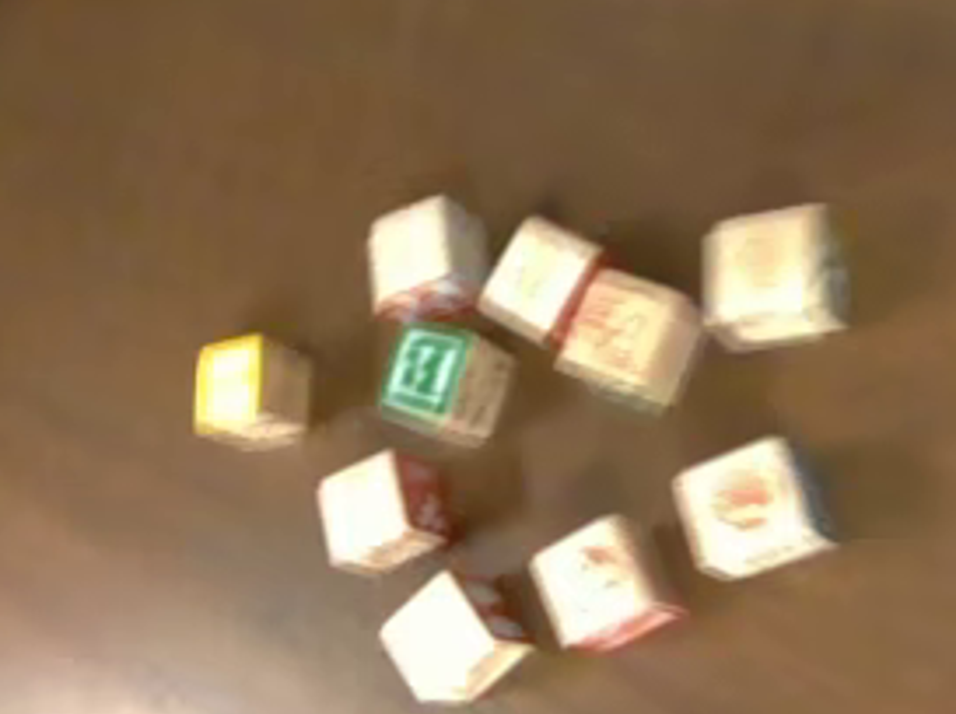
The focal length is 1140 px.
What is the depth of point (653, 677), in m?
0.357
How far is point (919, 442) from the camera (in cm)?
33.2
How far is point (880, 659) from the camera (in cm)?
32.6
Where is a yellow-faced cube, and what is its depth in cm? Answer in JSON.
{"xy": [253, 376], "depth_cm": 41.8}
